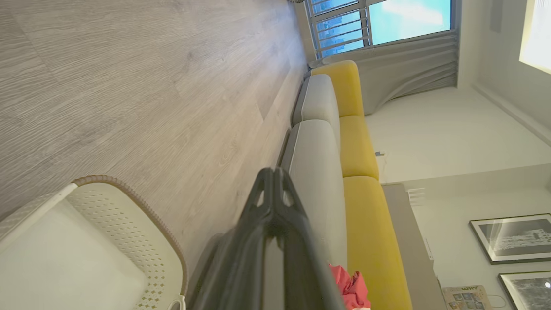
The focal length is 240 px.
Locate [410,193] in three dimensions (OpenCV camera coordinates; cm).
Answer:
(133.1, 37.9, 236.5)

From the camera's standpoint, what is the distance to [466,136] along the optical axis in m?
2.58

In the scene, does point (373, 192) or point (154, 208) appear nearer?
point (154, 208)

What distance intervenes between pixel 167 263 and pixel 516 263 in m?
2.49

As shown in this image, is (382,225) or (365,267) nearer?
(365,267)

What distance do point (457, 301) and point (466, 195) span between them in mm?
1201

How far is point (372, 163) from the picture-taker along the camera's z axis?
221.4 cm

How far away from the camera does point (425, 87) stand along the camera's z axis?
3535 mm

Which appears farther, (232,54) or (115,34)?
(232,54)

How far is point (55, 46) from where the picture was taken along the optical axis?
0.44 m

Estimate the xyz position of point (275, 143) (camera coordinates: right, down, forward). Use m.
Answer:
(0.000, -0.077, 1.636)

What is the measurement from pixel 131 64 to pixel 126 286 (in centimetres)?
51.2

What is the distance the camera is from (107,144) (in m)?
0.52

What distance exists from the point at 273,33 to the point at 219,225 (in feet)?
5.57

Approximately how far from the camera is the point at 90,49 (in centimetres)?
50.6

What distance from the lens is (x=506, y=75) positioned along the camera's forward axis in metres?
2.78

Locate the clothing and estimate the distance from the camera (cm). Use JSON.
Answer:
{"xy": [352, 289], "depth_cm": 64.0}

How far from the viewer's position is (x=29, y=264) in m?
0.33
